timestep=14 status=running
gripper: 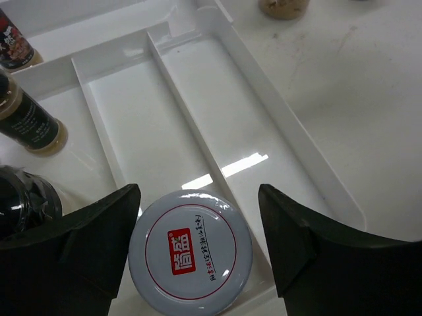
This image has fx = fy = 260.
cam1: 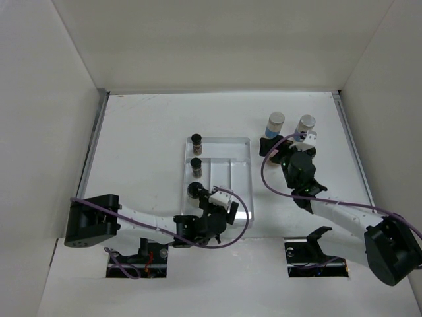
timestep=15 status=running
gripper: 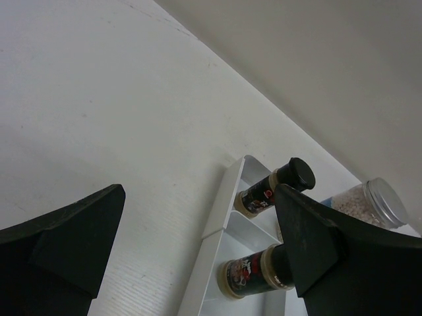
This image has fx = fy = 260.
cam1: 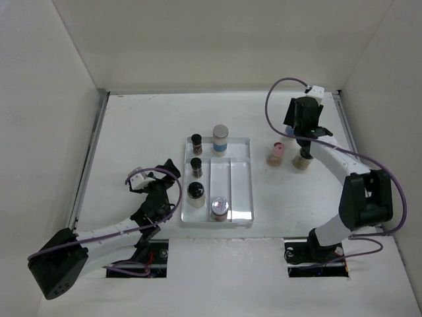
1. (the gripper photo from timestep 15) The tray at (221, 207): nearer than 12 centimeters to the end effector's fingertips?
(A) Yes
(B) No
B
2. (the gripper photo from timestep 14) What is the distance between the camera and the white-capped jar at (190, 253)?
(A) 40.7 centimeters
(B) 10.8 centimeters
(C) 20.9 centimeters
B
